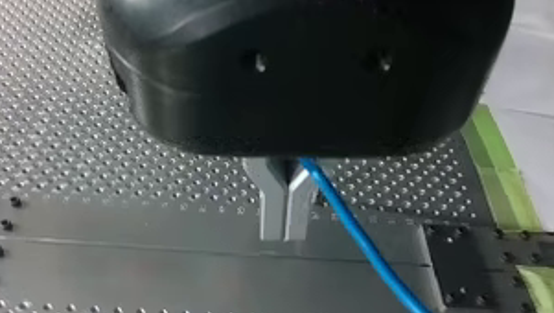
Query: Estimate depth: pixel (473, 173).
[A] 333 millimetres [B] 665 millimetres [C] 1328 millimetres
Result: [B] 665 millimetres
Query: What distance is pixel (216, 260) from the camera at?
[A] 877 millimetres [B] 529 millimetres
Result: [B] 529 millimetres
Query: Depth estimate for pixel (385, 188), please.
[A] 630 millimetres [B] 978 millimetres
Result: [A] 630 millimetres
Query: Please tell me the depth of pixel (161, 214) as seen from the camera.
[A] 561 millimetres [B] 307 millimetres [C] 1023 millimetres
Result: [A] 561 millimetres
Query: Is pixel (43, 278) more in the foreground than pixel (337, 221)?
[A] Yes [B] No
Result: [A] Yes
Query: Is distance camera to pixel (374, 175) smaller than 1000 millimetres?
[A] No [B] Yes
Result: [B] Yes
